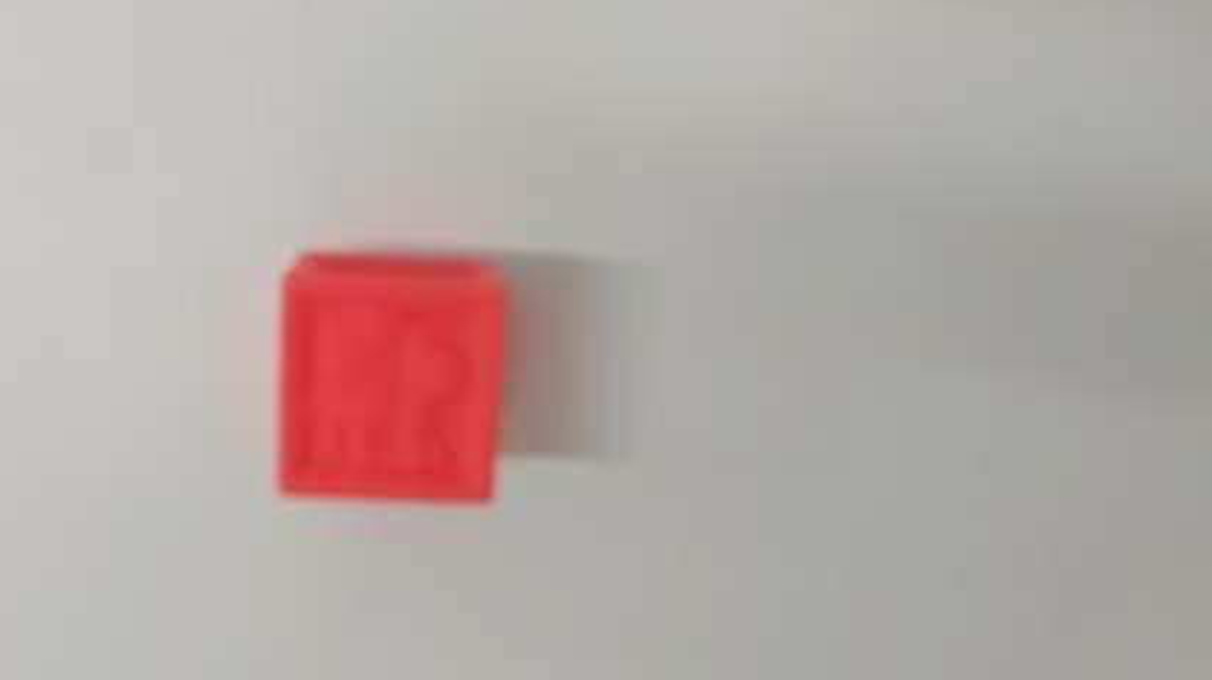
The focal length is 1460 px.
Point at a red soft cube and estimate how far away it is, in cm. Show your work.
Position in the image: (391, 340)
Endpoints: (284, 373), (501, 382)
Apparent size = sqrt((501 - 284)^2 + (382 - 373)^2) = 217 px
Actual size ≈ 5.2 cm
Distance from the camera = focal length * actual size / apparent size = 1460 * 5.2 / 217 = 35.0 cm
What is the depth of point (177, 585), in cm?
41.9
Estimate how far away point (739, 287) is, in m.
0.396
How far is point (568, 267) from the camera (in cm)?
39.4
